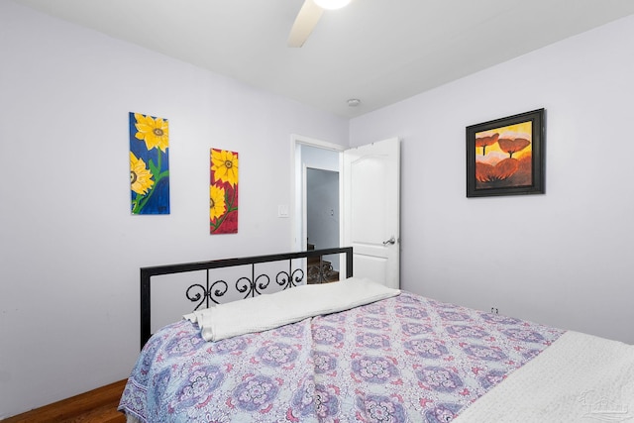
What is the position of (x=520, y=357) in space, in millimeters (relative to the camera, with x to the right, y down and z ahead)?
(759, 543, 1033)

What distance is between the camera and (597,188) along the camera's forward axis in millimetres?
1842

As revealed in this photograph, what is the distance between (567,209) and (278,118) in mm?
2548

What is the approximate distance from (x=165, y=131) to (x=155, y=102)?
226 millimetres

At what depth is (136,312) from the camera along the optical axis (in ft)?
6.75

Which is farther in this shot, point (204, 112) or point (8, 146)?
point (204, 112)

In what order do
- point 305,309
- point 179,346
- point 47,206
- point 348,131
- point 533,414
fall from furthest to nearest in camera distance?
1. point 348,131
2. point 47,206
3. point 305,309
4. point 179,346
5. point 533,414

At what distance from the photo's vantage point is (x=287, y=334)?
1.21m

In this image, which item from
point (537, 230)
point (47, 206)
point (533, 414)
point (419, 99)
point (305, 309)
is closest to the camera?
point (533, 414)

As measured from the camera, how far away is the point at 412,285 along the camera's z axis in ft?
9.53

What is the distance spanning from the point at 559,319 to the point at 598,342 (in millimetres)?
1095

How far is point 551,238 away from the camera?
2031 millimetres

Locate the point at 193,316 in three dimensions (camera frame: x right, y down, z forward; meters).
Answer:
(-0.59, 0.50, 1.32)

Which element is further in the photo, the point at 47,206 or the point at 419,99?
the point at 419,99

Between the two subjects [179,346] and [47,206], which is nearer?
[179,346]

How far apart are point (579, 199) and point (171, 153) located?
301 cm

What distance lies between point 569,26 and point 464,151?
1.02m

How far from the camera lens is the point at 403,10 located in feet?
5.50

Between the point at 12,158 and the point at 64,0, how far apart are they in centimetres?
98

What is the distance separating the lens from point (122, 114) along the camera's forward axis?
2002 mm

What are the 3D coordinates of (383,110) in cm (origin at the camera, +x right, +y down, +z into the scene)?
(77, -117, 321)

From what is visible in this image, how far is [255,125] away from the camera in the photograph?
272 centimetres

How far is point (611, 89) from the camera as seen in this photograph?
5.89 ft
